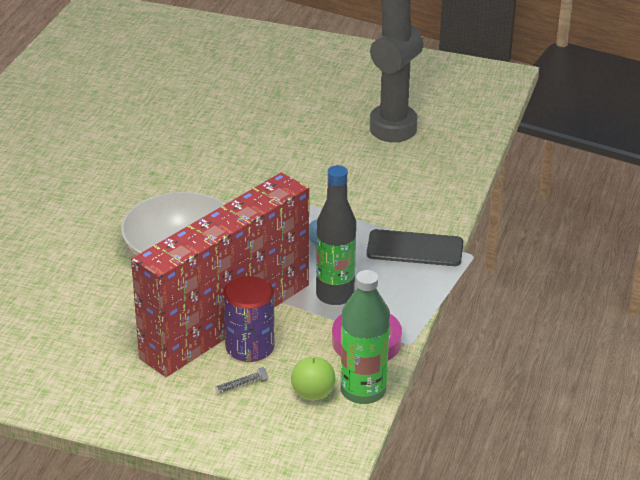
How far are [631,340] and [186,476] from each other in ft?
6.063

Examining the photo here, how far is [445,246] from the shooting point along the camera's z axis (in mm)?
2504

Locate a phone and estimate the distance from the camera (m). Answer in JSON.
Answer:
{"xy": [415, 247], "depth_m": 2.501}

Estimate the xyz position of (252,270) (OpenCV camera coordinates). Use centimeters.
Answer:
(-10.0, 4.5, 230.1)

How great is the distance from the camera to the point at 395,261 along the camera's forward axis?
2.484m

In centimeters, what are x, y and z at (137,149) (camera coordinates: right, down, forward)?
(-32.3, -16.0, 273.9)

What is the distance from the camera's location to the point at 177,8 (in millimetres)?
3155

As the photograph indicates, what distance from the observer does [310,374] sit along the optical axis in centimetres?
218.7

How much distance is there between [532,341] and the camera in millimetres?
3711

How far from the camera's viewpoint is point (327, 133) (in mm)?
2786

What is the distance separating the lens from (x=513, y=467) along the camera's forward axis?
3.373m

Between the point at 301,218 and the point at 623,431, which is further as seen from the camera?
the point at 623,431

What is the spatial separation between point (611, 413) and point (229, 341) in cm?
149.0

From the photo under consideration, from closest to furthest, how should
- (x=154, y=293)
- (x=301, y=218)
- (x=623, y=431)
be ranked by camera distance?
(x=154, y=293) → (x=301, y=218) → (x=623, y=431)

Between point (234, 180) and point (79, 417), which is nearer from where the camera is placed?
point (79, 417)

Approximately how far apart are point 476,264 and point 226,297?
70.63 inches

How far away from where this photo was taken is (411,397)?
3.549 metres

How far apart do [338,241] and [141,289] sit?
12.43 inches
